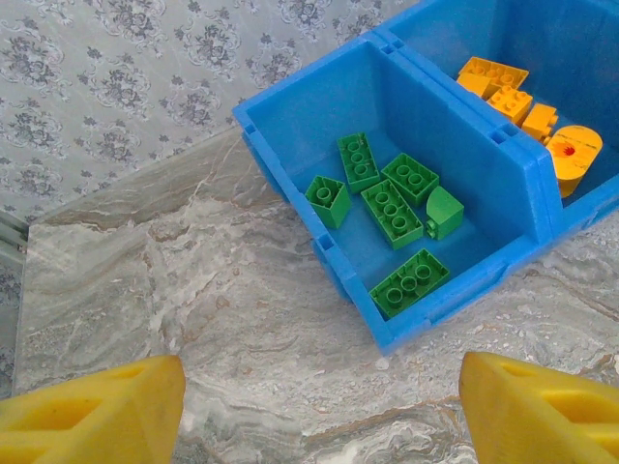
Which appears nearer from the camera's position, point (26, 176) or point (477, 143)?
point (477, 143)

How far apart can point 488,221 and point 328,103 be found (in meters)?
0.19

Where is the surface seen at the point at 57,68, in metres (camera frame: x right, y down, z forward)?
(-0.271, -0.174, 0.396)

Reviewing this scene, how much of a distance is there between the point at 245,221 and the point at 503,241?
0.26 m

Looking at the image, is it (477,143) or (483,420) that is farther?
(477,143)

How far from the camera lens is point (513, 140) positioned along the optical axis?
0.851 ft

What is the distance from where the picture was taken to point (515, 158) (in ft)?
0.82

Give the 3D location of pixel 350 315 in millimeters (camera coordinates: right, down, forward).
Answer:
(33, 75, 344)

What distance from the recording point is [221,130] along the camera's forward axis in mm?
517

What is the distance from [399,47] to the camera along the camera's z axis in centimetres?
33.5

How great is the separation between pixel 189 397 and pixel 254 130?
0.814 ft

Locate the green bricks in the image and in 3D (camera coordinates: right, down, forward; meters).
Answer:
(392,213), at (0.075, -0.019, 0.366)

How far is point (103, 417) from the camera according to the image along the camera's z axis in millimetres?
63

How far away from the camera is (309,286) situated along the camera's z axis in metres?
0.37

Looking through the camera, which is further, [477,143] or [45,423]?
[477,143]

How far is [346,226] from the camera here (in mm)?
386

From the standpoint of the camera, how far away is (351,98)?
37.8 cm

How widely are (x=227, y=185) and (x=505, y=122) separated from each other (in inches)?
12.03
